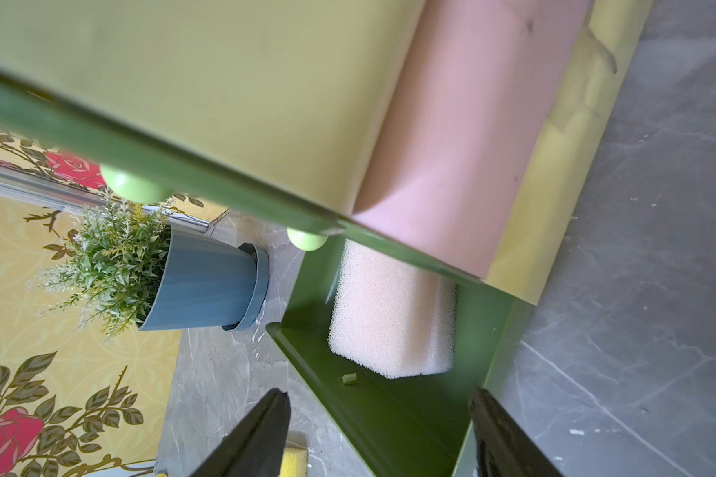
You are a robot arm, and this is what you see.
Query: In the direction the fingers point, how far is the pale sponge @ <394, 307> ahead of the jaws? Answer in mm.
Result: 67 mm
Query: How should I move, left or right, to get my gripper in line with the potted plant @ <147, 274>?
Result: left
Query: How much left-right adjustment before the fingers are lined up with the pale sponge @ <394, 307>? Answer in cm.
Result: right by 1.2 cm
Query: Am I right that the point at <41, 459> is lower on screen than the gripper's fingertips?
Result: yes
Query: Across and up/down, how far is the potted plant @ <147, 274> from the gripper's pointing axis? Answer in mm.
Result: left by 283 mm, down by 94 mm
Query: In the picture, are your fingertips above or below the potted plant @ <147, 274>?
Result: below
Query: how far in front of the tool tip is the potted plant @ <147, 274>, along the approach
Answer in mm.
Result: 227 mm
